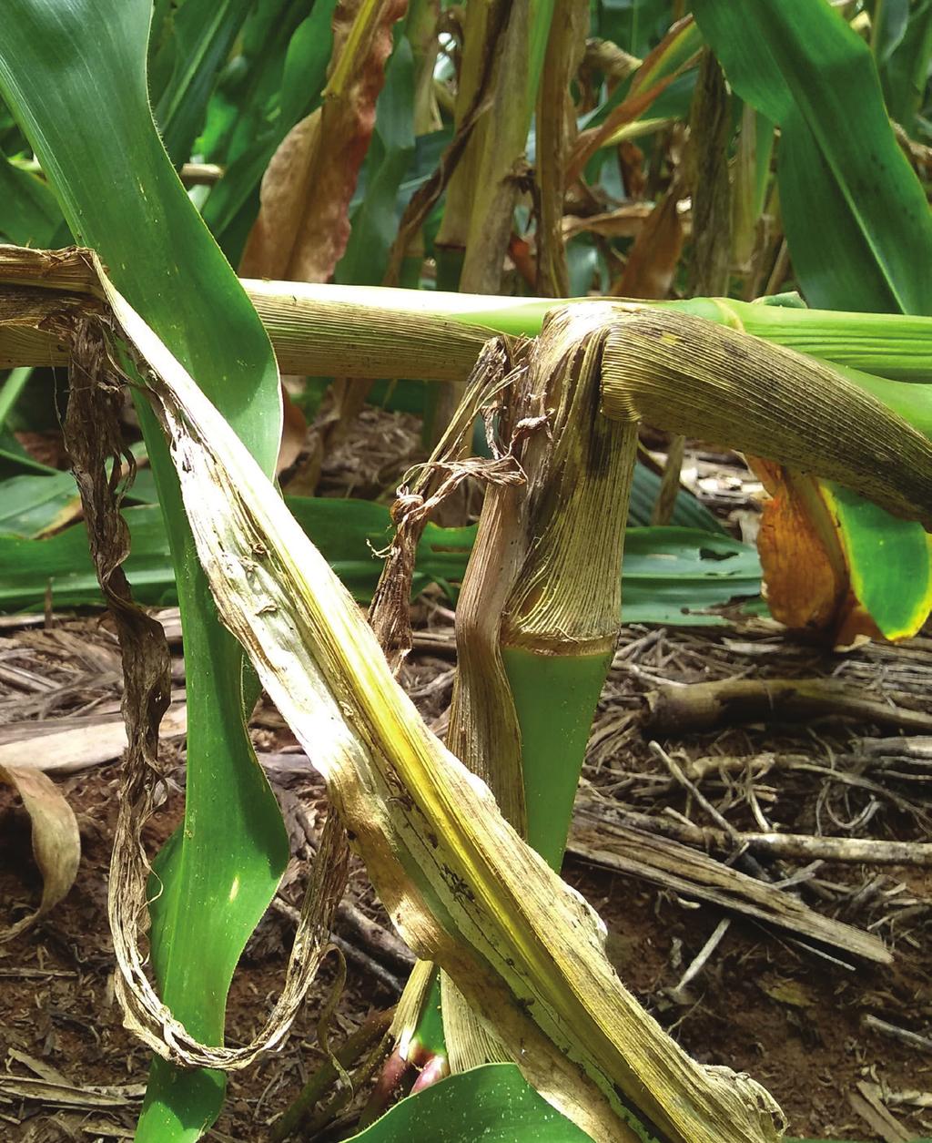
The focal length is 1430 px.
[request] Tell me the distance from the viewpoint to the dry stalk piece located at (430, 811).
a) 38.6 cm
b) 25.1 cm
c) 16.4 cm
[reply] b
[request] Can you tell if the surface at (683, 939) is closer to the camera than the orange dried leaf located at (805, 558)?
a) Yes
b) No
[reply] a
[request] Next, the distance between the orange dried leaf located at (805, 558) and the dry stalk piece located at (430, 811).
a) 44.4 cm
b) 66.8 cm
c) 100.5 cm
d) 29.5 cm
[reply] d
[request] Tell me the distance between the camera and the surface at (744, 401).
a) 61.1 cm
b) 28.6 cm
[reply] b
